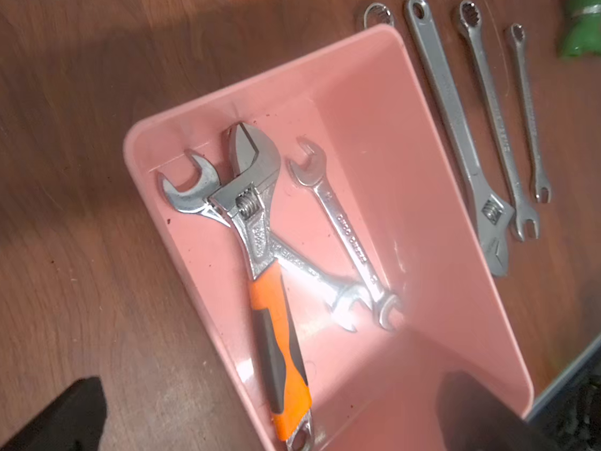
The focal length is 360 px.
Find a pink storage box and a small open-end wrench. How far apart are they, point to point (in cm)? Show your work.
Pink storage box: pixel (345, 97), depth ~ 24.5 cm
Small open-end wrench: pixel (470, 19), depth ~ 34.7 cm
Difference in the image plane ~ 16.8 cm
Depth difference = 34.7 - 24.5 = 10.2 cm
Distance = sqrt(difference in the image plane**2 + depth difference**2) = sqrt(16.8**2 + 10.2**2) = 19.7 cm
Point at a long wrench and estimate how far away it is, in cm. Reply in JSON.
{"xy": [491, 211], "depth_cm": 33.9}
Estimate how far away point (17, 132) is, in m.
0.189
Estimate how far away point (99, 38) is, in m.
0.209
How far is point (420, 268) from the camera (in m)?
0.250
